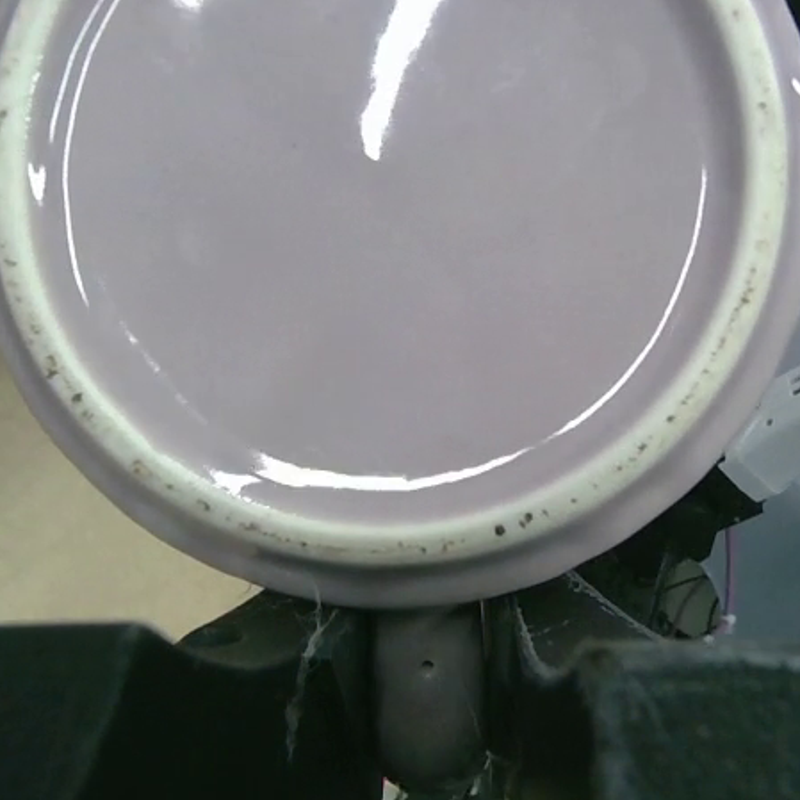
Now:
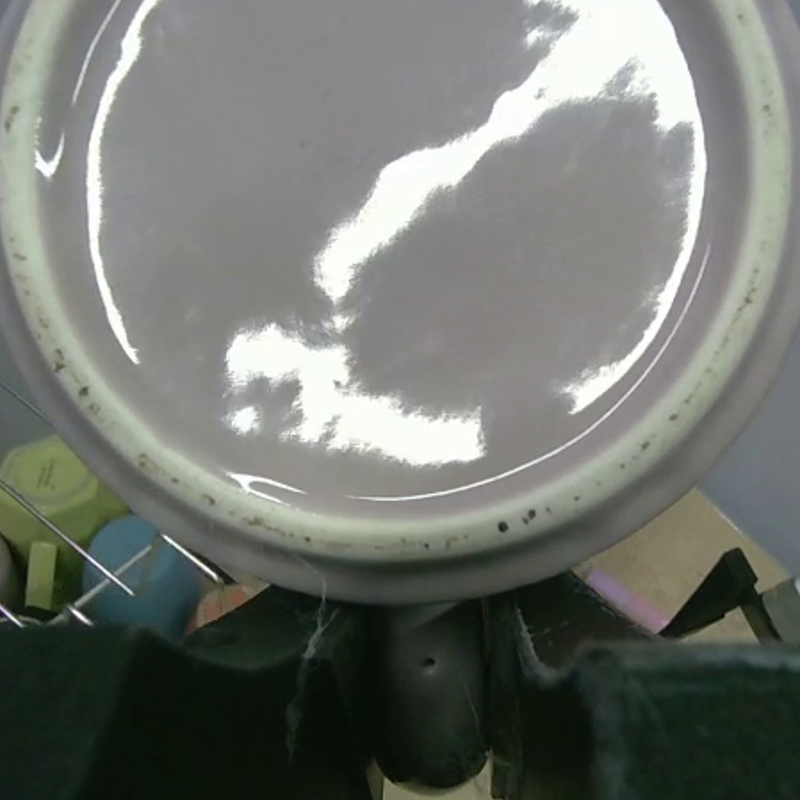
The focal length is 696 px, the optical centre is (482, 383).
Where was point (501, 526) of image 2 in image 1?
moved
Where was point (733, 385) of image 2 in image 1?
moved
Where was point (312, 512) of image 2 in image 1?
moved
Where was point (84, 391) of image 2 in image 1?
moved
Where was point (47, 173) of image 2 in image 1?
moved
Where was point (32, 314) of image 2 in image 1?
moved
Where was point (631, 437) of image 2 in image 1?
moved
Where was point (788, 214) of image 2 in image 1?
moved
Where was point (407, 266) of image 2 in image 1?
moved
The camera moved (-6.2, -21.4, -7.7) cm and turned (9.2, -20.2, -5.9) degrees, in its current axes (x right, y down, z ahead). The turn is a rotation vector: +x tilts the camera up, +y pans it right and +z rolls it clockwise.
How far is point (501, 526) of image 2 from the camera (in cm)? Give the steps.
Match in image 1: it moved, so can't triangulate
Estimated depth ≈ 7.6 cm
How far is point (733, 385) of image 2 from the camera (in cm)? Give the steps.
Match in image 1: it moved, so can't triangulate
Estimated depth ≈ 7.9 cm
